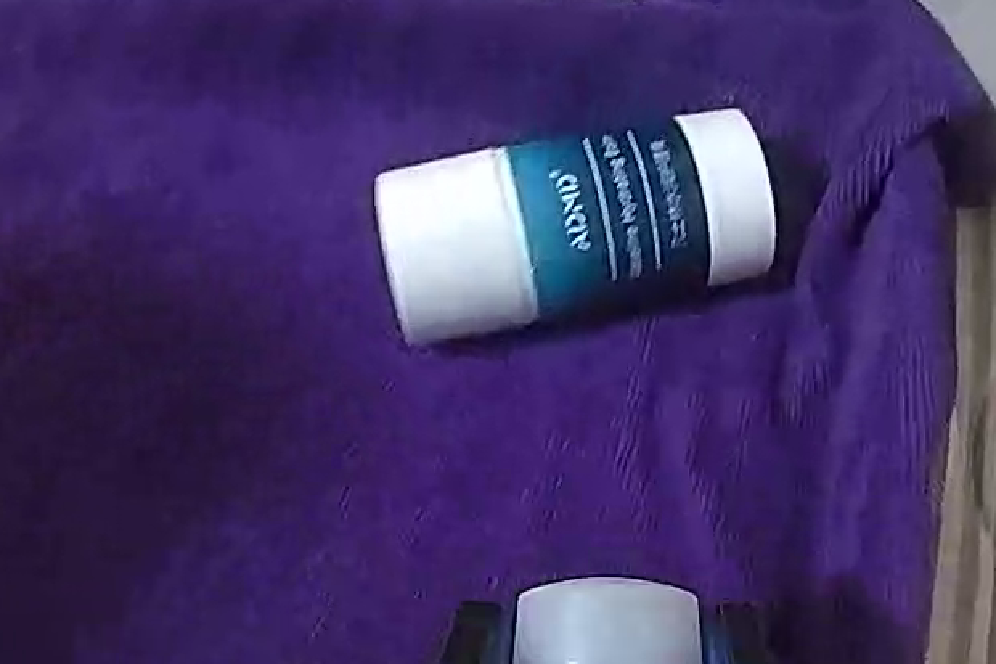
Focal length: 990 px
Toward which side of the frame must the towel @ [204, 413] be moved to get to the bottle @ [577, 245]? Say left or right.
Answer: right
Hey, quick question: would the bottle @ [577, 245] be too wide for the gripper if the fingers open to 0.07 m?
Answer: nope
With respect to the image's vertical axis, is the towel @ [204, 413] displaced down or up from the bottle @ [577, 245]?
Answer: down
